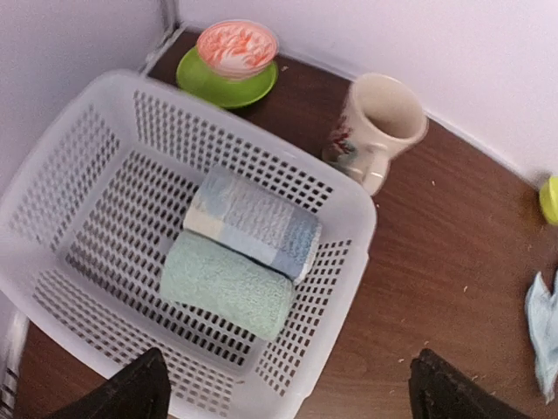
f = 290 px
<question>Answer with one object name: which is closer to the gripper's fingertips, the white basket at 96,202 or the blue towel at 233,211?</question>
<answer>blue towel</answer>
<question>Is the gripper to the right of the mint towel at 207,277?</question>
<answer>Yes.</answer>
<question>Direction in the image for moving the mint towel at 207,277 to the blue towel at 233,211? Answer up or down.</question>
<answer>up</answer>
